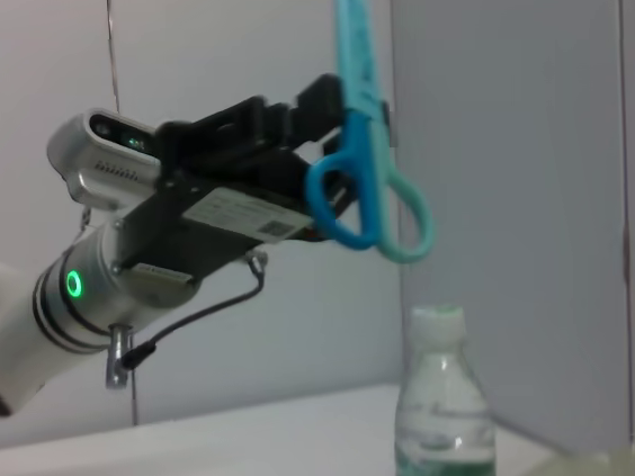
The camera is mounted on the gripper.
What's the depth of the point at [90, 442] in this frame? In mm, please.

742mm

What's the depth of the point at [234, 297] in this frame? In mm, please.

842mm

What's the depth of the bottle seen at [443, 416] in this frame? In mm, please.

390mm

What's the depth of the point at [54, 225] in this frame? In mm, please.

770mm

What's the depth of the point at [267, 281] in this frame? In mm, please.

876mm

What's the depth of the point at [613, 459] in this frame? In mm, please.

498mm

